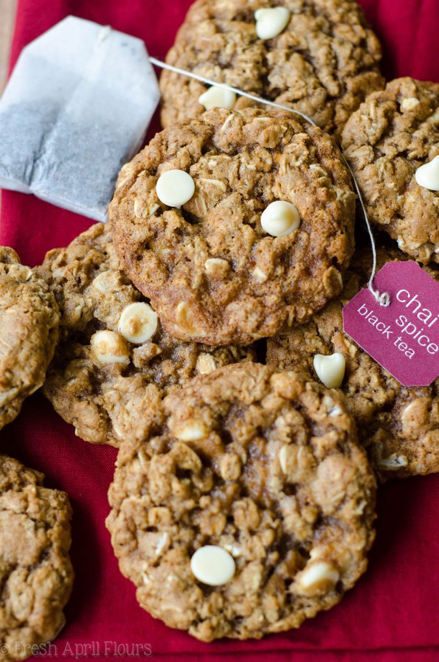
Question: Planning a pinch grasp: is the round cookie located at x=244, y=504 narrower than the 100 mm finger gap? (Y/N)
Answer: Y

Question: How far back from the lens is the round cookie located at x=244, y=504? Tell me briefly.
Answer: About 265 mm from the camera.

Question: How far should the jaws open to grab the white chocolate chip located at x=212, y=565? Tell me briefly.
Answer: Close to 12 mm.

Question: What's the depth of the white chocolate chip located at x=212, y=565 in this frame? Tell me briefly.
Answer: Roughly 260 mm.

